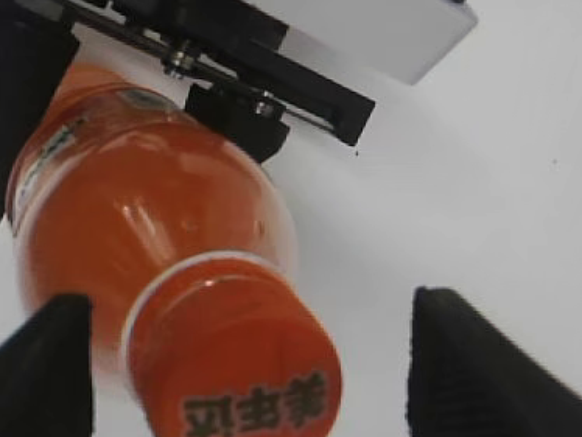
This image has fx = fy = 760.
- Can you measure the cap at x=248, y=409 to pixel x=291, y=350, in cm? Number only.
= 1.0
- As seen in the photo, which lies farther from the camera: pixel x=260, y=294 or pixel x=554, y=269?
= pixel x=554, y=269
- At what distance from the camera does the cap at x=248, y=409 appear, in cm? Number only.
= 11.0
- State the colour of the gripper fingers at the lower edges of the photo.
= The gripper fingers are black.
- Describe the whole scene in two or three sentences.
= An orange bottle-like container with a round cap is seen up close over a plain, pale surface. A black bracket-like part and a light grey piece are at the top of the view. Two blurry dark gripper fingers reach in from the lower left and lower right.
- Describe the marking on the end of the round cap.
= The cap has dark printed characters on it.
